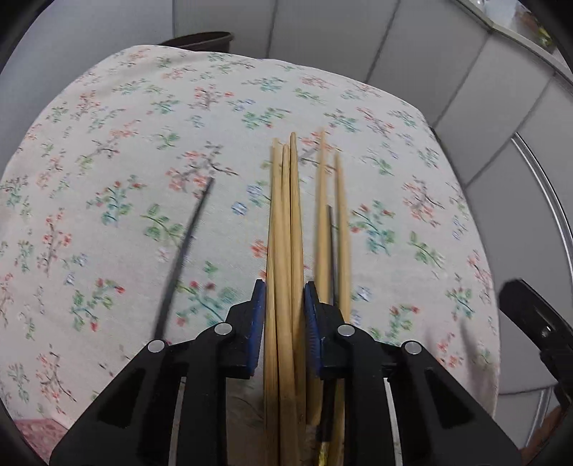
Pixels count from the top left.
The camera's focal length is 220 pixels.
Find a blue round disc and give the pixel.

not in view

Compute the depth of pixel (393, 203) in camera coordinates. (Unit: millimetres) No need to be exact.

about 173 millimetres

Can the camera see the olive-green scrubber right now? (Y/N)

N

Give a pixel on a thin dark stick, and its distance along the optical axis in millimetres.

(333, 256), 143 millimetres

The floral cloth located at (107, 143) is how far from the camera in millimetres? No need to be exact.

about 153 millimetres

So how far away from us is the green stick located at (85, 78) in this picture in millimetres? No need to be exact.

not in the image

